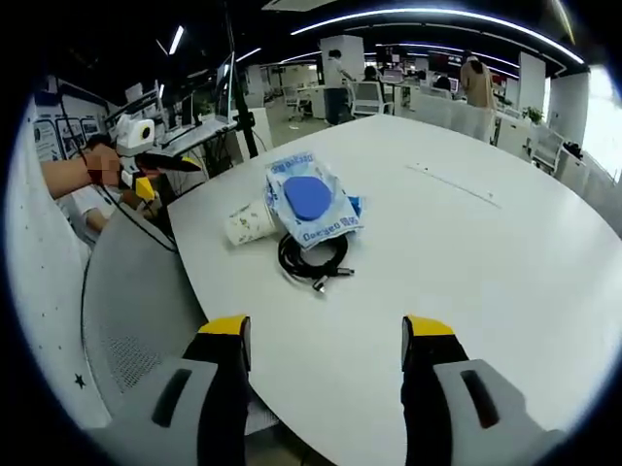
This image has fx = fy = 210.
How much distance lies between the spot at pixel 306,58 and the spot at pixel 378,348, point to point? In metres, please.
5.811

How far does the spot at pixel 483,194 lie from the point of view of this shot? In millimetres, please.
398

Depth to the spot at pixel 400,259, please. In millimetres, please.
295

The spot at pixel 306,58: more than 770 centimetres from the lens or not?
Nope.

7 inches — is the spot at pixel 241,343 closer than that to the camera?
Yep.

